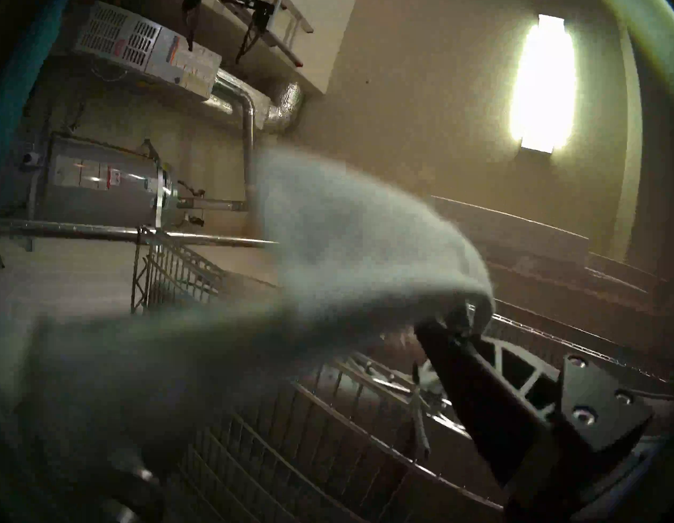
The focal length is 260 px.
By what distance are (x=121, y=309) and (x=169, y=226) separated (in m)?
1.226

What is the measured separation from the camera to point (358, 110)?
7.734 feet

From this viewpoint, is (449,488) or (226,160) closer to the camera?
(449,488)

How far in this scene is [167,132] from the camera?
213.8 centimetres

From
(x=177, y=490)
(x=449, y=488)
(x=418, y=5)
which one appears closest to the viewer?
(x=449, y=488)

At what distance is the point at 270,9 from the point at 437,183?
74.16 inches

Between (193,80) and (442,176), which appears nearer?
(193,80)

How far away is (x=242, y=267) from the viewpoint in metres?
2.028

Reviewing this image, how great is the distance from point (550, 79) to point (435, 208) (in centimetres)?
183.0

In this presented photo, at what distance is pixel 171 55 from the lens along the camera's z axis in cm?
135.2

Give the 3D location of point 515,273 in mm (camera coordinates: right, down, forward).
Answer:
(500, 36, 682)

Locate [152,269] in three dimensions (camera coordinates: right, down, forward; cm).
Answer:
(-32.8, 1.5, 42.7)

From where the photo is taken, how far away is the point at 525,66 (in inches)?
62.01

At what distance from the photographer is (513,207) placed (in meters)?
1.696

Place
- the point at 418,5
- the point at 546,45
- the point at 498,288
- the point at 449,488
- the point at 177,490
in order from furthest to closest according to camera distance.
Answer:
the point at 418,5 → the point at 546,45 → the point at 498,288 → the point at 177,490 → the point at 449,488

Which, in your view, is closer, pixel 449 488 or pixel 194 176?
pixel 449 488

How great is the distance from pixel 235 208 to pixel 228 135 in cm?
91.8

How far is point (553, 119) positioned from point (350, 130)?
1.676 m

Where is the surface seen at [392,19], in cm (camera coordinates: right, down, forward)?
(54.7, -236.1, 213.2)

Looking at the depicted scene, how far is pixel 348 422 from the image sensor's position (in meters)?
0.203

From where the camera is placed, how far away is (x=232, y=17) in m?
1.487

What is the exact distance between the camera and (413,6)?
2006 mm

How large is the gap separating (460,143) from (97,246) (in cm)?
272.5
